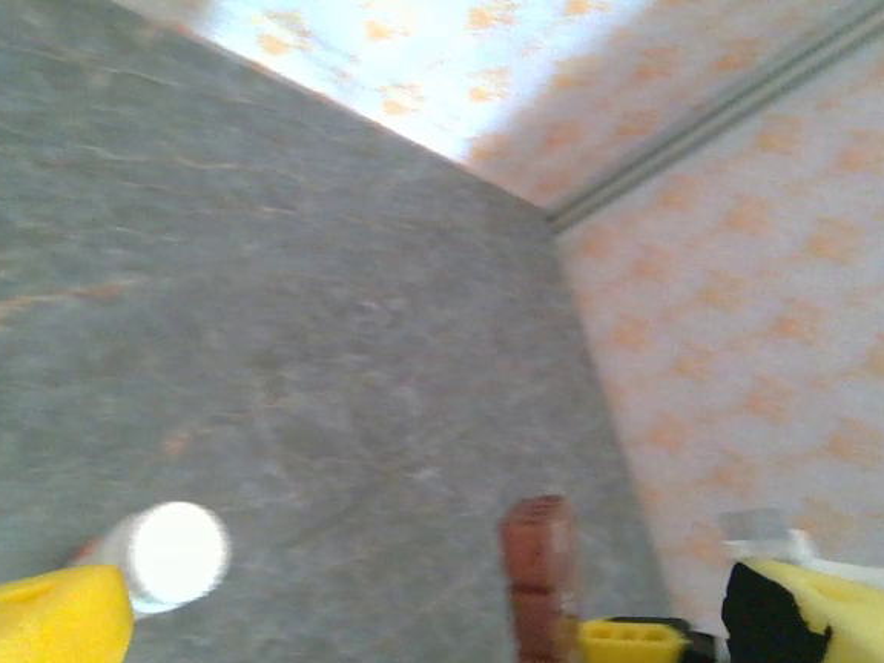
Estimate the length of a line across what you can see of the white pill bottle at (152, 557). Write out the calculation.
Actual span ≈ 4.2 cm
Endpoints: (134, 514), (175, 608)
Span in the image = √((175 - 134)² + (608 - 514)²) = 103 px
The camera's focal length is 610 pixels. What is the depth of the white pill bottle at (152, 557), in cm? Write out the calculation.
Depth = focal length · actual span / span in the image = 610 · 4.2 / 103 = 24.9 cm
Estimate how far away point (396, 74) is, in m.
0.59
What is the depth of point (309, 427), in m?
0.42
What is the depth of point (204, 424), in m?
0.37
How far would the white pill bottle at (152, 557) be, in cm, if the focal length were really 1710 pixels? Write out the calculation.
Depth = focal length · actual span / span in the image = 1710 · 4.2 / 103 = 69.7 cm
